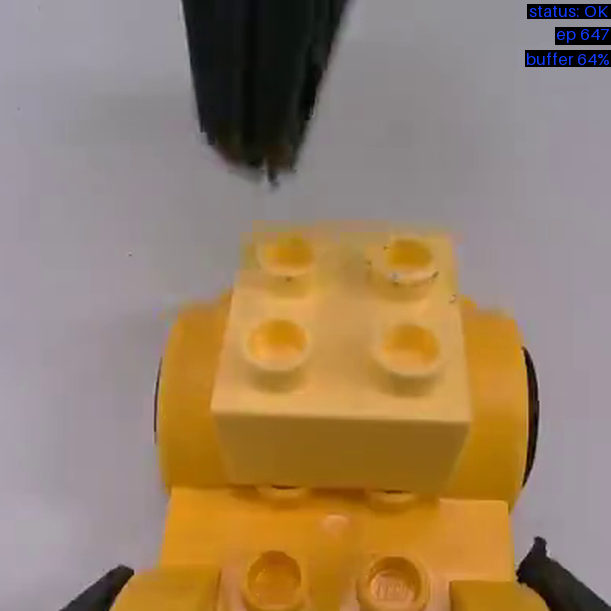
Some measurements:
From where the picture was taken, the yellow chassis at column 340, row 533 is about 8.5 centimeters away.
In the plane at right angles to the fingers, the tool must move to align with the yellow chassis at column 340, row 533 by 0.1 centimeters right and 1.5 centimeters up.
